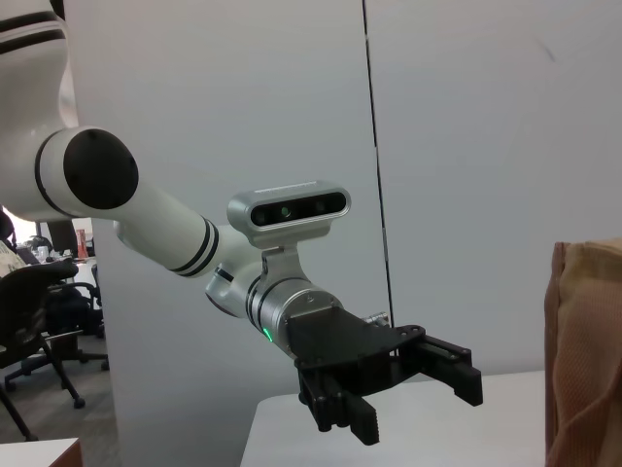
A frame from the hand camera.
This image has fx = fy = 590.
Q1. For this image, determine the depth of the spot at 536,427. In cm, please. Reply in plain English.
A1. Maybe 67.4 cm.

Q2. For this image, determine the depth of the spot at 140,424. In cm, please. Reply in plain English.
A2. Maybe 87.5 cm.

Q3. For this image, determine the depth of the spot at 447,225. In cm, please. Reply in plain English.
A3. Maybe 82.8 cm.

Q4. For this image, determine the depth of the spot at 204,424. In cm, please. Reply in plain English.
A4. Maybe 87.2 cm.

